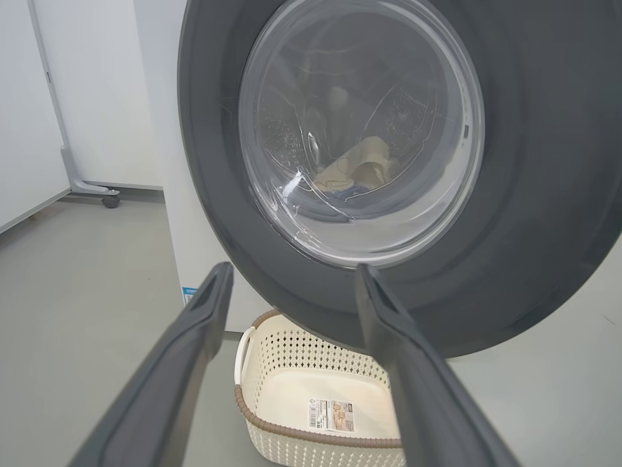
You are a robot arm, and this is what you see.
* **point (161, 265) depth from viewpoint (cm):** 91.1
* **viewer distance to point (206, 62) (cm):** 39.0
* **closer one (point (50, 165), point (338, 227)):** point (338, 227)
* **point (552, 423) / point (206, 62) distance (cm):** 81.9
